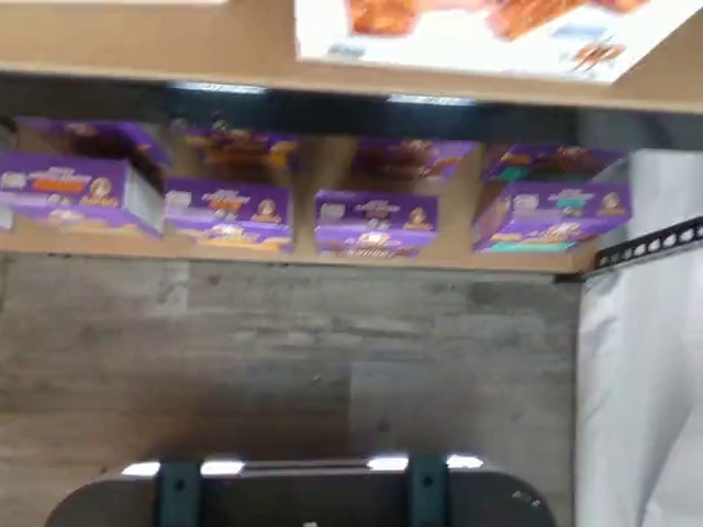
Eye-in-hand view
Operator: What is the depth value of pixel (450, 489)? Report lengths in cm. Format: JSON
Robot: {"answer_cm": 66.9}
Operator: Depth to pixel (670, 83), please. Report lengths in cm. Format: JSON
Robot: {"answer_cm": 30.8}
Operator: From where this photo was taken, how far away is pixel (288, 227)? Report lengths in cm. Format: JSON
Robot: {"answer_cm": 76.7}
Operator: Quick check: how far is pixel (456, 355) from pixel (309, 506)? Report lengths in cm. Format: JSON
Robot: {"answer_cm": 42.7}
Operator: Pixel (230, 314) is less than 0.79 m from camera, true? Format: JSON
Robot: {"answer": false}
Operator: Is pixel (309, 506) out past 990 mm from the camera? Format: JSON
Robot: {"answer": false}
